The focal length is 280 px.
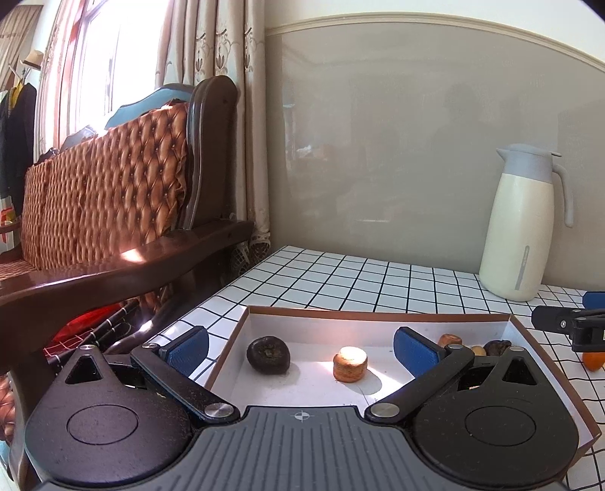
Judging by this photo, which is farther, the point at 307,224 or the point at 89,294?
the point at 307,224

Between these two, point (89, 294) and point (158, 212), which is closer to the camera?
point (89, 294)

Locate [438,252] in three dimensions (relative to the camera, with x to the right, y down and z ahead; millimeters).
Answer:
(287, -18, 551)

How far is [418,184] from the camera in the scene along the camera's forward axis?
1.731 ft

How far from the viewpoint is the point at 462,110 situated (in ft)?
1.442

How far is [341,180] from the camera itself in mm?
588

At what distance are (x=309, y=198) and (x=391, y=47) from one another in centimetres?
39.6

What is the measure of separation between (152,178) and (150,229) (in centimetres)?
11.1

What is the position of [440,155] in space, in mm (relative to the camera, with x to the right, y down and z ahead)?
(276, -212, 490)

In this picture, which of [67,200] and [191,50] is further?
[67,200]

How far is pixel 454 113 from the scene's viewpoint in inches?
17.64

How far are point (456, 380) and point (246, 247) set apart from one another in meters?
0.627

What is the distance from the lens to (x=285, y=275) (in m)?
0.497

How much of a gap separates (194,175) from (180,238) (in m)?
0.136

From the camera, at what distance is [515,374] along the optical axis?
0.070 m

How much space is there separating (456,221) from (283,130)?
42.7 centimetres

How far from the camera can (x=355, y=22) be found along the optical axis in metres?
0.448

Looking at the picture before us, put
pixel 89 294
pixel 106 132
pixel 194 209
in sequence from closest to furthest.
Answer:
pixel 89 294, pixel 194 209, pixel 106 132

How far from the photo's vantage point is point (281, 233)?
2.244 ft

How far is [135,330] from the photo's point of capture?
50.1 centimetres

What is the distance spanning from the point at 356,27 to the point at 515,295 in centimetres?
62.5

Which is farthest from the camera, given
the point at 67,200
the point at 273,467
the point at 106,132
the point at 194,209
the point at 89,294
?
the point at 67,200

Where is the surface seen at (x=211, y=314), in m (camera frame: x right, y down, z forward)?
(-0.124, 0.073, 0.369)
